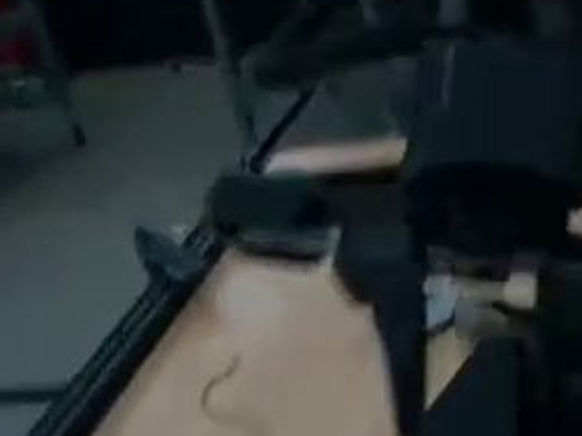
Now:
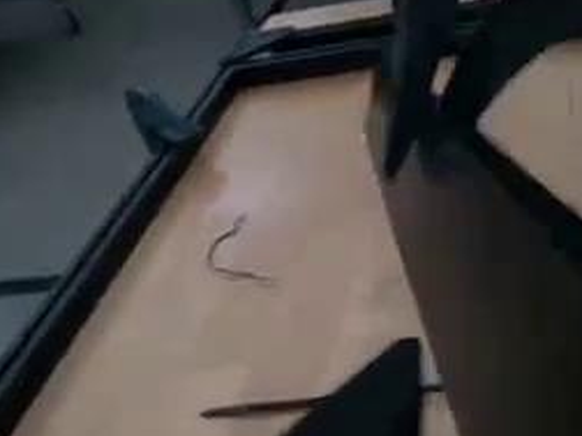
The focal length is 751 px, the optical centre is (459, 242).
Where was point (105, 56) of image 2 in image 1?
[107, 168]
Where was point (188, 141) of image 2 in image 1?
[189, 279]
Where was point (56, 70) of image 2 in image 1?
[58, 179]
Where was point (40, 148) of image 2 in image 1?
[33, 256]
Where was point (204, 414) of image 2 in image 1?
out of view
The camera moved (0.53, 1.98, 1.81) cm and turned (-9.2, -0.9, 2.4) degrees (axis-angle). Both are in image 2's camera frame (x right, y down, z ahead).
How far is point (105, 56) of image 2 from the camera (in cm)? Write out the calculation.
Same point in image 1: (107, 168)
Lens distortion: small
With the camera's turn undone = (107, 168) rotated by (9.2, 0.9, -2.4) degrees = (106, 59)
Shift in y = 59 - 56 = 3 px, too small to triangulate
Depth by eye ~ 331.6 cm
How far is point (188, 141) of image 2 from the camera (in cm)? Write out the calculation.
Same point in image 1: (189, 279)
Lens distortion: small
With the camera's turn undone = (189, 279) rotated by (9.2, 0.9, -2.4) degrees = (201, 169)
Shift in y = 169 - 141 = 28 px
Pixels from centre = 169 - 242 = -73 px
Depth = (focal length * move down - pixels from centre * move ahead) / shift = (751 * 1.98 - (-73) * 1.81) / 28 = (1486.98 - (-132.13)) / 28 = 1619.11 / 28 = 57.8 cm
